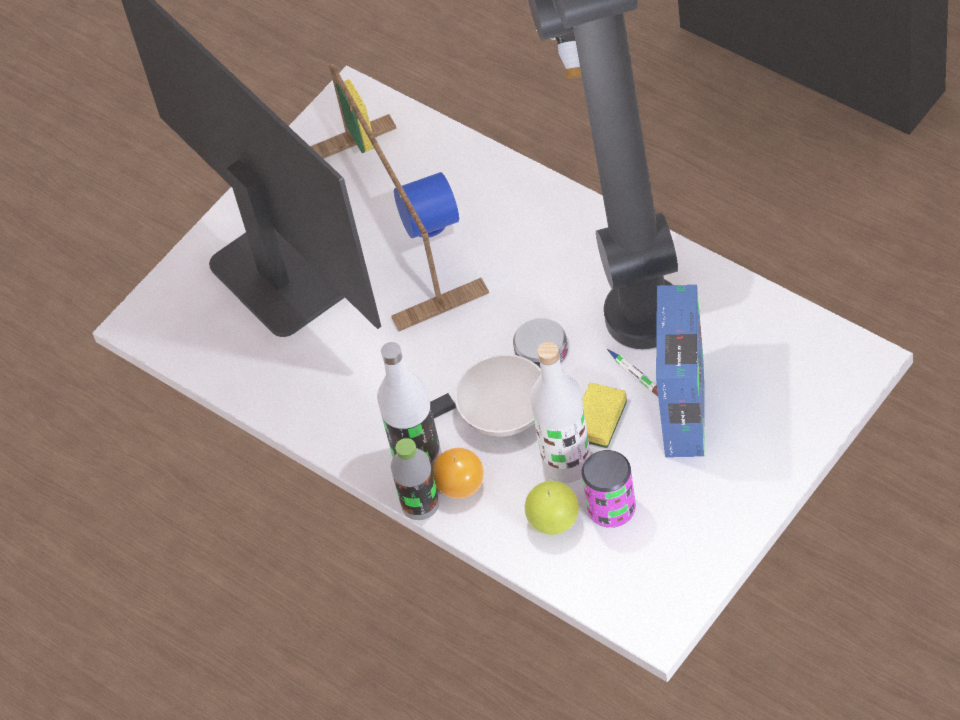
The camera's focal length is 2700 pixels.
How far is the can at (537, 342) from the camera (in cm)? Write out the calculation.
Physical size ≈ 8.4 cm
Opposite edges: (514, 350), (565, 335)
Size in pixels = √((565 - 514)² + (350 - 335)²) = 53 px
Depth = focal length · physical size / size in pixels = 2700 · 8.4 / 53 = 427.9 cm
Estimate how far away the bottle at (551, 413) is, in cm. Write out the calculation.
Physical size ≈ 7.6 cm
Opposite edges: (533, 416), (583, 408)
Size in pixels = √((583 - 533)² + (416 - 408)²) = 51 px
Depth = focal length · physical size / size in pixels = 2700 · 7.6 / 51 = 402.4 cm
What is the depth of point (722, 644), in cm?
500.8
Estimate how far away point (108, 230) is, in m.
5.751
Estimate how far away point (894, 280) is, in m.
5.434
